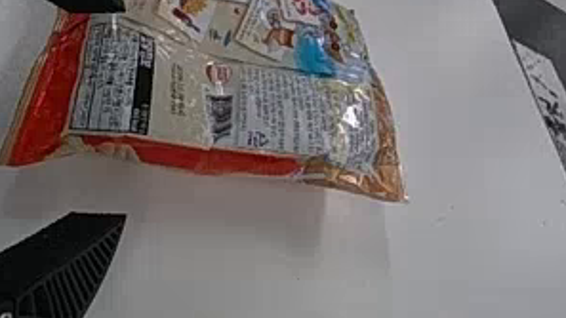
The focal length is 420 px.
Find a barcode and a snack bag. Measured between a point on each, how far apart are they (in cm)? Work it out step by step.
Barcode: pixel (220, 101), depth ≈ 21.7 cm
Snack bag: pixel (151, 94), depth ≈ 20.1 cm
Offset across the image ≈ 3.2 cm
Depth offset = 21.7 - 20.1 = 1.6 cm
Total distance = √(offset across the image² + depth offset²) = √(3.2² + 1.6²) = 3.6 cm
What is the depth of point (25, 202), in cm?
19.1
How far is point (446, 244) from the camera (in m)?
0.312
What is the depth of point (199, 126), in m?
0.206
